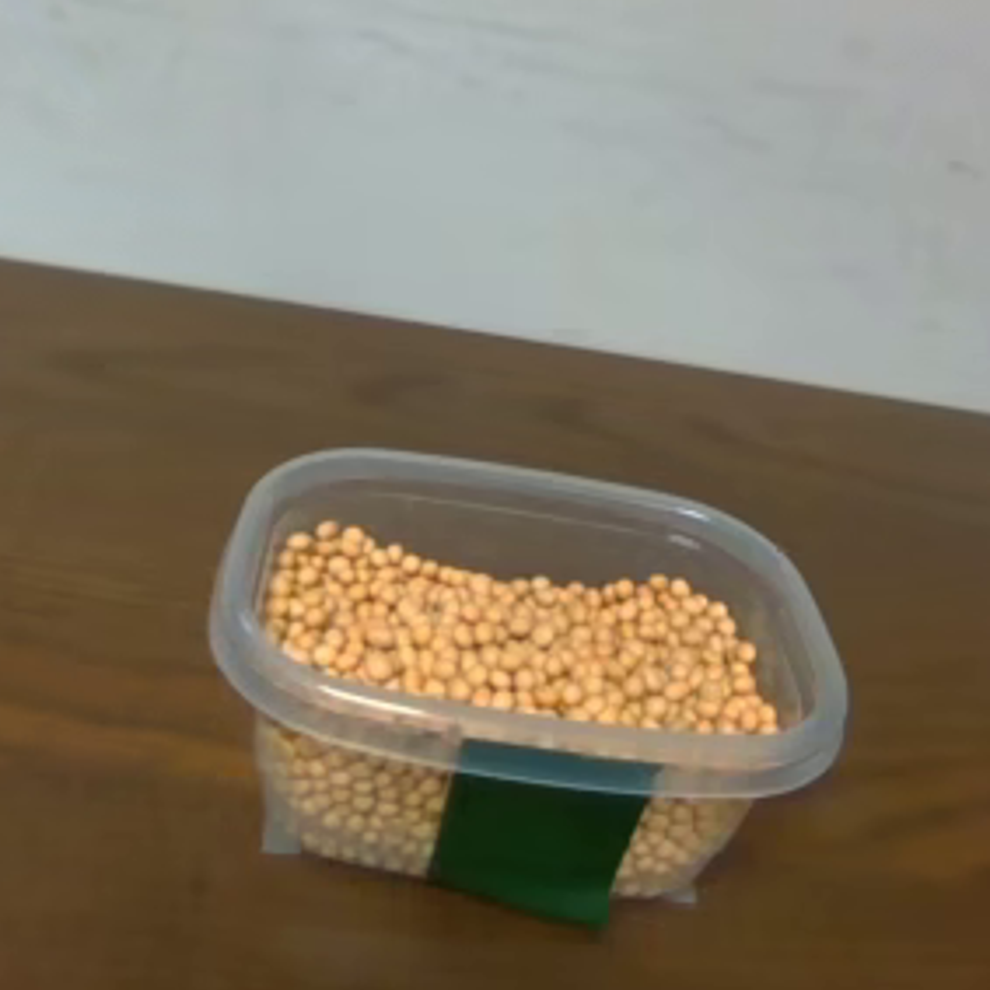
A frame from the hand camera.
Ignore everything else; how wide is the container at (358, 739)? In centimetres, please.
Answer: 15.3cm
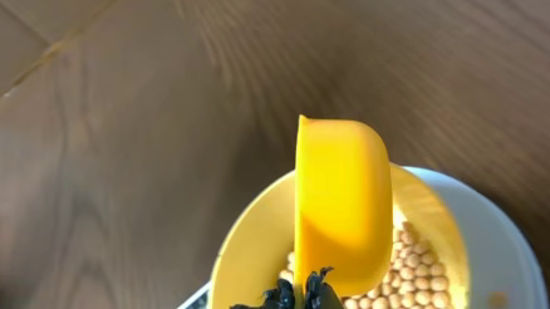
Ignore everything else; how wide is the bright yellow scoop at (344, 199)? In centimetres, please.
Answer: 3.1cm
